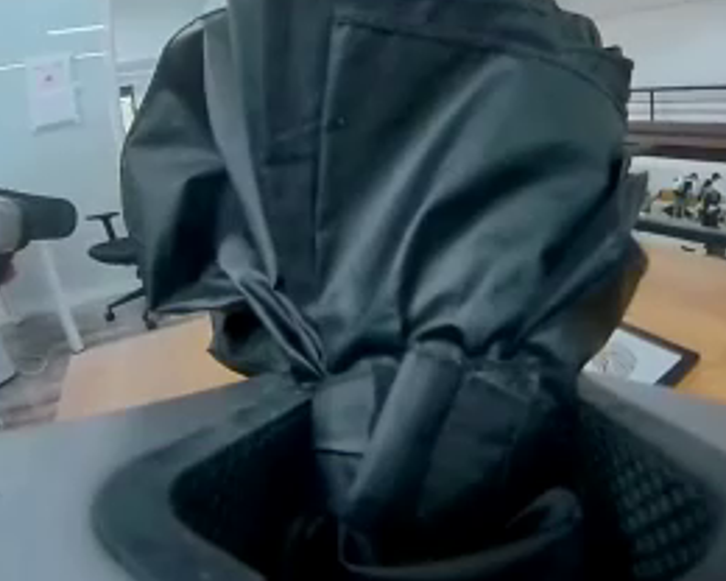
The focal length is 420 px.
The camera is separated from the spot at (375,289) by 7.8 centimeters.
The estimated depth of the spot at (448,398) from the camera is 7.5 centimeters.
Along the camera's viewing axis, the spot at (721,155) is 57.5 centimeters out.
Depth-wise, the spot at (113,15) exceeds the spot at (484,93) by 232.6 centimeters.
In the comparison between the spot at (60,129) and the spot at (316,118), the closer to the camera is the spot at (316,118).
